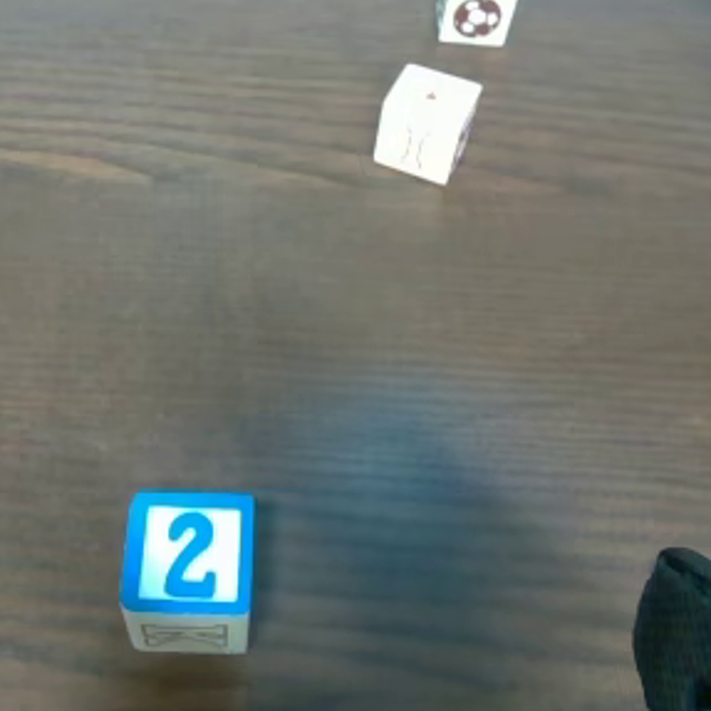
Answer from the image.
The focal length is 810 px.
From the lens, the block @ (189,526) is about 0.190 meters away.
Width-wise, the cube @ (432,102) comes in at 0.032 meters.
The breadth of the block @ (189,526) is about 0.029 meters.
